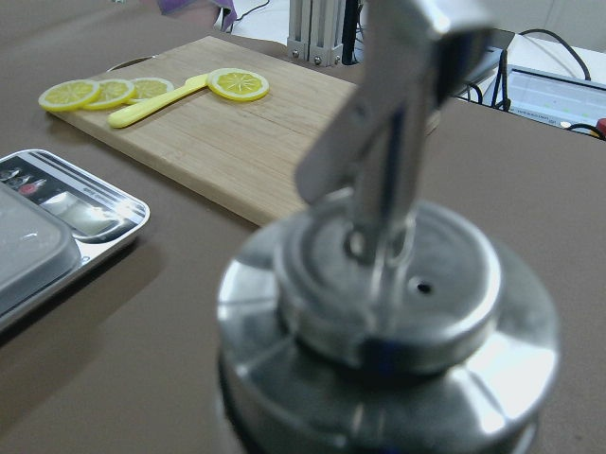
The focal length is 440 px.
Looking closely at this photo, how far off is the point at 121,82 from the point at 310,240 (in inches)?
15.29

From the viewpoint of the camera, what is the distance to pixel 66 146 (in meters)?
0.395

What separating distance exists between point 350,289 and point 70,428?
0.175 m

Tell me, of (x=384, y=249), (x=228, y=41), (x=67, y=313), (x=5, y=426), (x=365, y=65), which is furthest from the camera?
(x=228, y=41)

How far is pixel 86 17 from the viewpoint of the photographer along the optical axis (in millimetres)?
661

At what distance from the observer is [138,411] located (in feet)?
0.713

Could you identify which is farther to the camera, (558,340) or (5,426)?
(558,340)

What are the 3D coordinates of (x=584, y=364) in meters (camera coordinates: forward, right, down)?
(0.249, 0.160, 0.079)

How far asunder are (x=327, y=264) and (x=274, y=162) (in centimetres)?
24.7

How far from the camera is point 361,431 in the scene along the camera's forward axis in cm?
10.0

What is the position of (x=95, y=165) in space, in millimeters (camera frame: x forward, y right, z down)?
(373, -178, -51)

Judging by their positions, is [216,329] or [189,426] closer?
[189,426]

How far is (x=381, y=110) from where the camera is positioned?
0.329 feet

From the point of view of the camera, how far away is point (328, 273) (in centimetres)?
12.2

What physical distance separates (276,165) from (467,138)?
0.205 meters

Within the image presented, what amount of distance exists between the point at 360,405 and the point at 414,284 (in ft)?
0.116

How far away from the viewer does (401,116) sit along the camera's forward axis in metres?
0.099

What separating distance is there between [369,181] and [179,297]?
0.193 m

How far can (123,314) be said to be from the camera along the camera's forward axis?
261 millimetres

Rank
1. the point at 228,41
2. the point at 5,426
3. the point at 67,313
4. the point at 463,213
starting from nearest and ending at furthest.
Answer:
the point at 5,426 < the point at 67,313 < the point at 463,213 < the point at 228,41

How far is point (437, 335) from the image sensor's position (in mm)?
106

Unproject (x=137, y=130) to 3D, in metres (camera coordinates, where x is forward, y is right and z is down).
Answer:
(0.388, -0.148, -0.084)

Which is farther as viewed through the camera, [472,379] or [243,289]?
[243,289]
